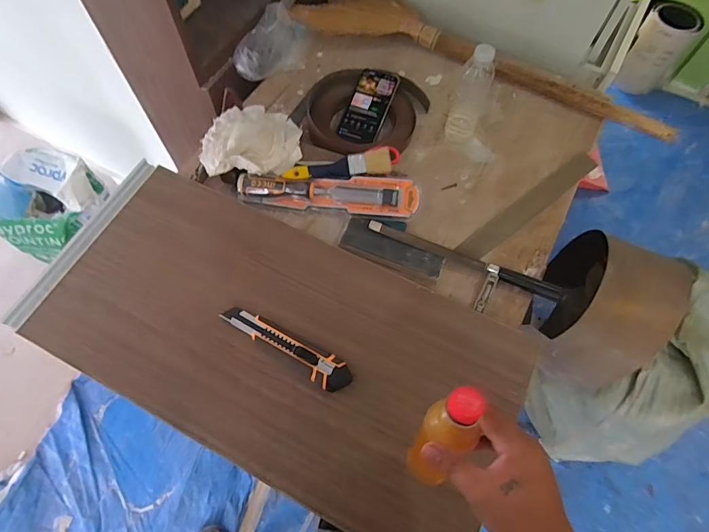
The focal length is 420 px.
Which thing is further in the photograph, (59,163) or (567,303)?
(59,163)

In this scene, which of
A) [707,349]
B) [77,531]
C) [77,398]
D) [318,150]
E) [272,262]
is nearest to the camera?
[272,262]

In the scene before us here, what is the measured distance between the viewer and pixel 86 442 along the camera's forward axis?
1.248 meters

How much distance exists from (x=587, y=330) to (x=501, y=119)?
456 mm

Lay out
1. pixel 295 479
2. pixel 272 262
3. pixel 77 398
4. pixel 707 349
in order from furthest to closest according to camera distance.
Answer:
pixel 77 398 → pixel 707 349 → pixel 272 262 → pixel 295 479

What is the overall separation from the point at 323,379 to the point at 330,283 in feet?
0.504

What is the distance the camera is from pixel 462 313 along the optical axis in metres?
0.630

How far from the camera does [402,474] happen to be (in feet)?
1.763

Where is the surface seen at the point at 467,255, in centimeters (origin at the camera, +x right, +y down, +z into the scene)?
(19.3, -1.8, 71.3)

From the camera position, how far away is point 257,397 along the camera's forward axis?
57.3cm

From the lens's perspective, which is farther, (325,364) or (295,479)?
(325,364)

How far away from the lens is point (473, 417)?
0.359m

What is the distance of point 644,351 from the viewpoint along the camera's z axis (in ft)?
2.744

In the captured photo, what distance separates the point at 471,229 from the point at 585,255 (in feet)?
1.536

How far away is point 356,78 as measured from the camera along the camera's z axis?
83.9cm

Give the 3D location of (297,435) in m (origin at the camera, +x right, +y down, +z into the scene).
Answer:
(-0.077, 0.228, 0.558)

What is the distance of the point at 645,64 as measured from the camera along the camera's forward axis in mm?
1865

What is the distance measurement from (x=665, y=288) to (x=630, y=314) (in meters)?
0.090

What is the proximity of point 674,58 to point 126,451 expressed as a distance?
2.633 m

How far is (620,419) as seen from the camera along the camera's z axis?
2.813 ft

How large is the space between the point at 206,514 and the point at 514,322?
104.4cm

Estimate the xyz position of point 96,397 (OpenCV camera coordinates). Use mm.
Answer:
(-806, 410, 1301)

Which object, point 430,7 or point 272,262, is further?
point 430,7
